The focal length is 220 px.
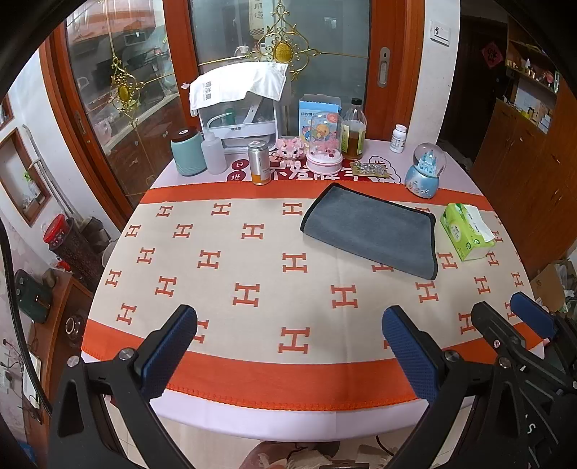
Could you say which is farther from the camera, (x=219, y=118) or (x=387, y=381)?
(x=219, y=118)

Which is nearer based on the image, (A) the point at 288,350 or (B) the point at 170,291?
(A) the point at 288,350

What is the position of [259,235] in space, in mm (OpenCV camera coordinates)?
(-58, -20, 470)

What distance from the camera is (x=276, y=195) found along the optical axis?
1.799ft

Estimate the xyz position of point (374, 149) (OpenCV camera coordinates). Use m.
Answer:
(0.313, -0.337, 0.699)

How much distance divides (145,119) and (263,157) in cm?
70.9

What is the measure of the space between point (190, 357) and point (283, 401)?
0.169 meters

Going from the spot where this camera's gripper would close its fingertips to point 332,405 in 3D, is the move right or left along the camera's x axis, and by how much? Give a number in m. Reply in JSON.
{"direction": "right", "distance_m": 0.068}

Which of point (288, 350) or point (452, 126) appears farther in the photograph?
point (452, 126)

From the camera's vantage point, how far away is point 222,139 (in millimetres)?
634

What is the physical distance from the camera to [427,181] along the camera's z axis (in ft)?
1.595

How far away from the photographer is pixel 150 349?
72mm

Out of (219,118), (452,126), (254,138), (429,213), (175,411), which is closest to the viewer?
(175,411)

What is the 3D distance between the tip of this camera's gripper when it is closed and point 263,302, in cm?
25.9

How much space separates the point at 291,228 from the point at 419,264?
279mm

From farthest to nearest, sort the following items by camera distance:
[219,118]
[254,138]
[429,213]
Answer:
[254,138] → [219,118] → [429,213]

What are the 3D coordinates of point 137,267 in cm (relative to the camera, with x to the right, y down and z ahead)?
(-34.6, 5.3, 42.8)

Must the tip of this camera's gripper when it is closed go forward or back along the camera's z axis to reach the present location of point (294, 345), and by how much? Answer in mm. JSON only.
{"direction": "forward", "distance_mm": 198}

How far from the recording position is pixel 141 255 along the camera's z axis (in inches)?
17.69

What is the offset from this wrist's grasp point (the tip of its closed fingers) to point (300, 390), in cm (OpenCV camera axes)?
(2.1, 18.4, 15.2)

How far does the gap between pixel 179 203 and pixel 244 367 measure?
1.485 ft

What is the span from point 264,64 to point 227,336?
699mm

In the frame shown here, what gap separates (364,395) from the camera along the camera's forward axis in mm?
268

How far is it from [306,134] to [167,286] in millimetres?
583

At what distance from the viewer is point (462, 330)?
12.06 inches

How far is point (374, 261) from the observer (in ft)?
1.353

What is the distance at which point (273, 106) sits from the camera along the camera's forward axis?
0.564m
